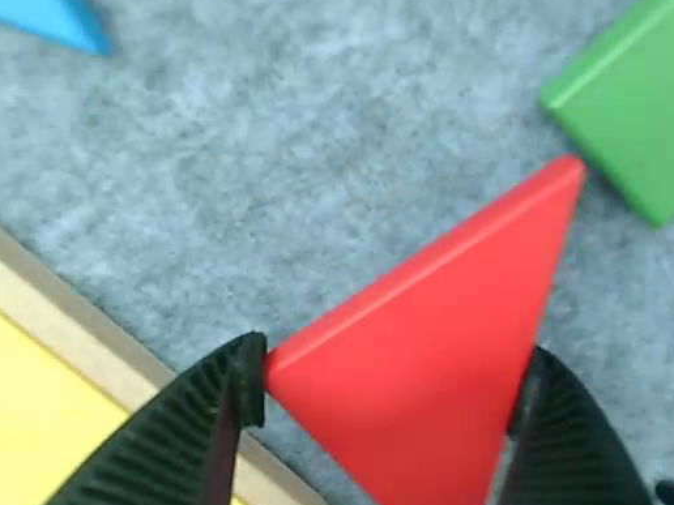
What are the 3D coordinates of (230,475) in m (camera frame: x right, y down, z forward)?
(-0.018, 0.038, 0.101)

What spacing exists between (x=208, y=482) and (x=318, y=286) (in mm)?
48

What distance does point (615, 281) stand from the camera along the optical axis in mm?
123

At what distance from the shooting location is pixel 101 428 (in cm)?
12.8

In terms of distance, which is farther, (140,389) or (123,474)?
(140,389)

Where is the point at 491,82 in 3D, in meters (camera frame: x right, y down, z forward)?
(0.028, -0.030, 0.105)

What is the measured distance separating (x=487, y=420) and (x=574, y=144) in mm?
56

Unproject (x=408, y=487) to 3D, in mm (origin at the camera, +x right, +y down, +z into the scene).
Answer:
(15, 49, 126)

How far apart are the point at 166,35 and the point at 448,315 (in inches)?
2.75

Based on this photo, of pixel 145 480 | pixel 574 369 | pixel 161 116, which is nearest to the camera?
pixel 145 480

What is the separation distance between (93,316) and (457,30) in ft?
0.292

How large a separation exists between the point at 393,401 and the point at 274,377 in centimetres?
2.4

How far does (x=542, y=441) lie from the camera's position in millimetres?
92

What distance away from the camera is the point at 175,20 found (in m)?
0.100

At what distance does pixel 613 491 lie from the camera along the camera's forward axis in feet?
0.271

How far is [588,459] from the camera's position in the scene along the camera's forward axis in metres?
0.088

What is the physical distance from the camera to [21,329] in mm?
117

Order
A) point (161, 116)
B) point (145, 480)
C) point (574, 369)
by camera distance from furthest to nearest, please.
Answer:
1. point (574, 369)
2. point (161, 116)
3. point (145, 480)

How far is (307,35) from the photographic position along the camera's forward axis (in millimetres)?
101

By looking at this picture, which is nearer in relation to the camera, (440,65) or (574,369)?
(440,65)

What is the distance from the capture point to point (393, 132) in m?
0.109

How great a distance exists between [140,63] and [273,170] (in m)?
0.030

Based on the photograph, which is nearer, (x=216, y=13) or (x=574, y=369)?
(x=216, y=13)
